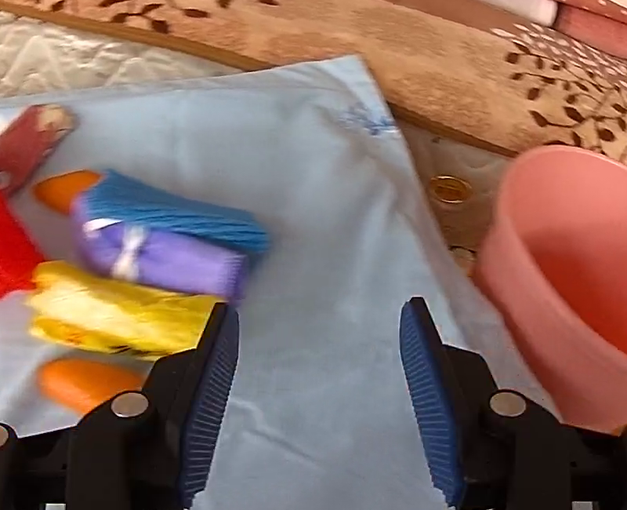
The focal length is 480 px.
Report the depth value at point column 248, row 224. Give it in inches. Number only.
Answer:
9.2
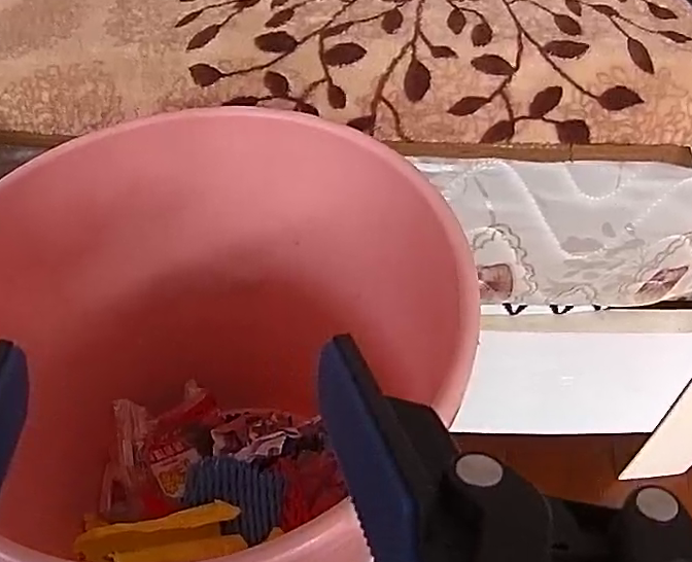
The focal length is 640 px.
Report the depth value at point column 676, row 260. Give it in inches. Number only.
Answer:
17.5
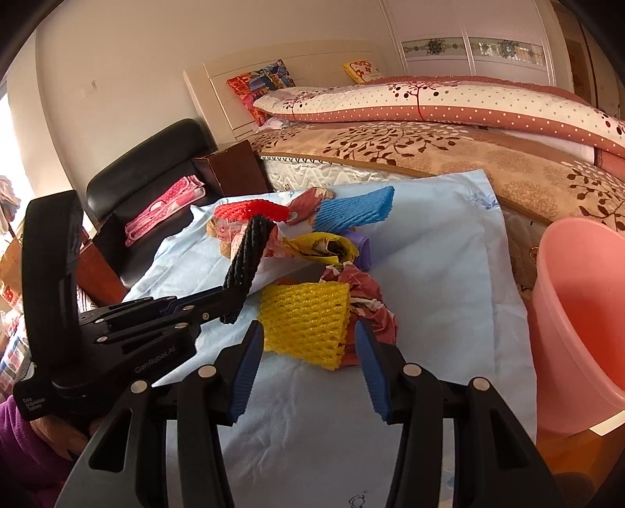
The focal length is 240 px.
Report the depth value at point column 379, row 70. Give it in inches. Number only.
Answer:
61.8
